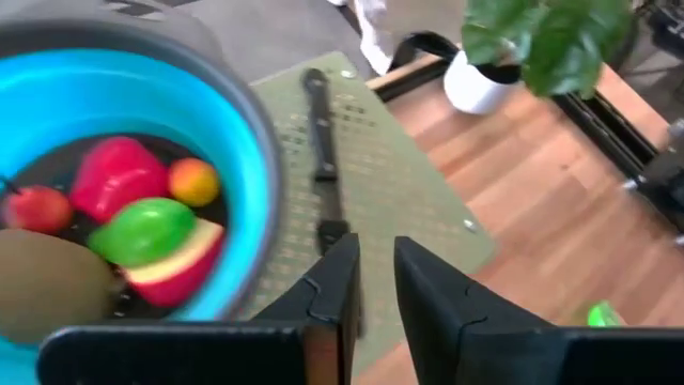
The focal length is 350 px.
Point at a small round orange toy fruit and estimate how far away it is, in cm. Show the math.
Location: (193, 176)
Edges: (169, 182), (218, 182)
Size in pixels = 218 − 169 = 49 px
Real size ≈ 3.0 cm
Depth = focal length × real size / size in pixels = 350 × 3.0 / 49 = 21.4 cm
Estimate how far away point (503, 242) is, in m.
0.456
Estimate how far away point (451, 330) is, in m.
0.063
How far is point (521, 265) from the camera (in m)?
0.446
